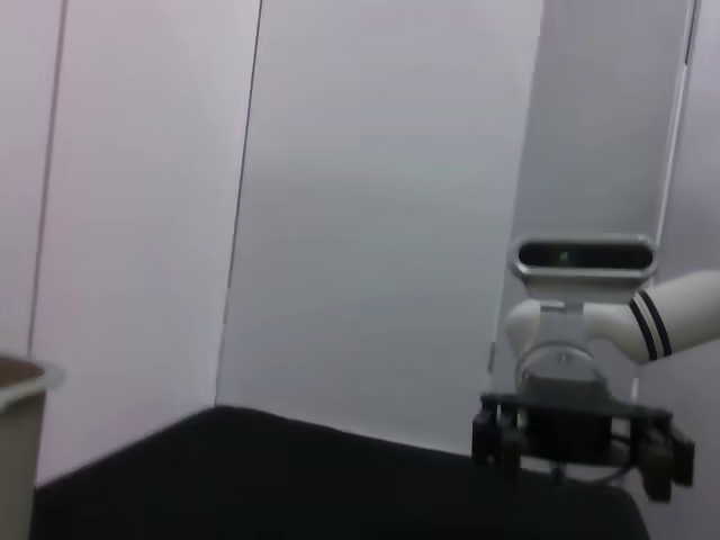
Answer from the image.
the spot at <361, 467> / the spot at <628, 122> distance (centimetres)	81.4
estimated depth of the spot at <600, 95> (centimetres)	123.2
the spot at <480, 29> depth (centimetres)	93.7
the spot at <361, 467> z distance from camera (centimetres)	81.2
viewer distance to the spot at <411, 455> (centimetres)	87.5
